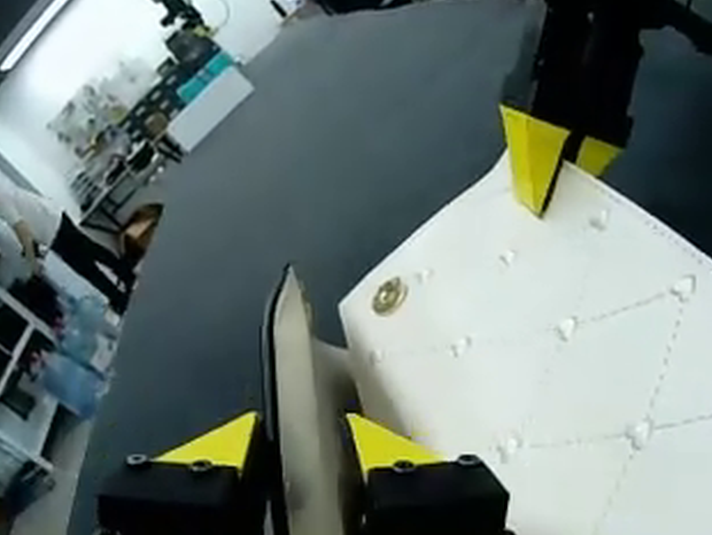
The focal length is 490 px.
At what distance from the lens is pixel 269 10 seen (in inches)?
196.07

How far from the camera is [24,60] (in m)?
4.648

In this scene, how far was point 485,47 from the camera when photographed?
45.9 centimetres

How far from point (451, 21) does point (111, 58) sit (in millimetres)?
5741

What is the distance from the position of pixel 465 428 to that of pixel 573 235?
76 mm

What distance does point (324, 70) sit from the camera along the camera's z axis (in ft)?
2.958

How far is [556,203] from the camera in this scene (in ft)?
0.567

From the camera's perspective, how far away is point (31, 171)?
15.472ft

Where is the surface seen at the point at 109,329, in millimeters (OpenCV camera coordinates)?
(-1945, 512, 3489)

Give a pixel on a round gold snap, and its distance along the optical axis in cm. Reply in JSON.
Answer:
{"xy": [391, 295], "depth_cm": 20.8}

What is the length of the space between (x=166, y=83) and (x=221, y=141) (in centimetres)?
443.6

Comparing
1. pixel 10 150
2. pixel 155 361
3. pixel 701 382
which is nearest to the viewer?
pixel 701 382

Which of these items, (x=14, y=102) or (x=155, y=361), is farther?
(x=14, y=102)

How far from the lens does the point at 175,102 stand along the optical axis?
489.6 centimetres

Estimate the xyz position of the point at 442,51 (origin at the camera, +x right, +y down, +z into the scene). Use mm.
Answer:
(108, -255, 535)

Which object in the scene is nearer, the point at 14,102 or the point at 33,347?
the point at 33,347

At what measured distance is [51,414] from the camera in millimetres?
3111
